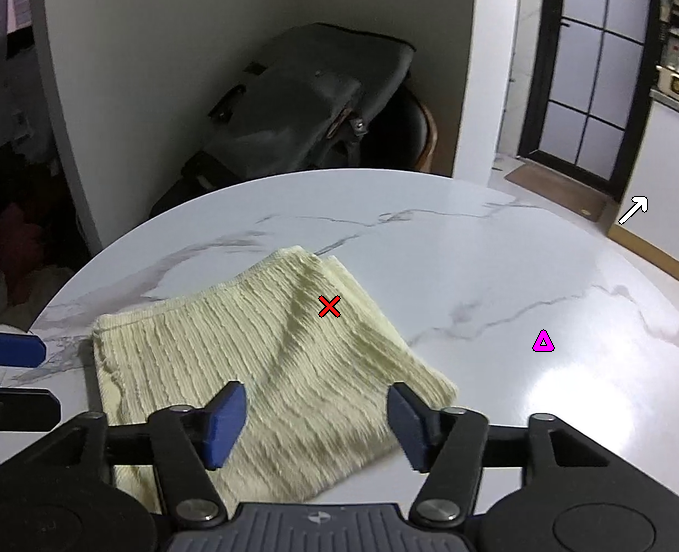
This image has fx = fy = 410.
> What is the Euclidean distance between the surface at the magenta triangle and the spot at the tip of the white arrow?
Measured in 3D, the distance from the surface at the magenta triangle to the spot at the tip of the white arrow is 182.3 cm.
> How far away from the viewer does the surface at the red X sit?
In camera coordinates, the surface at the red X has a depth of 25.6 cm.
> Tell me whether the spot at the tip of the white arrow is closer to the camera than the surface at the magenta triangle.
no
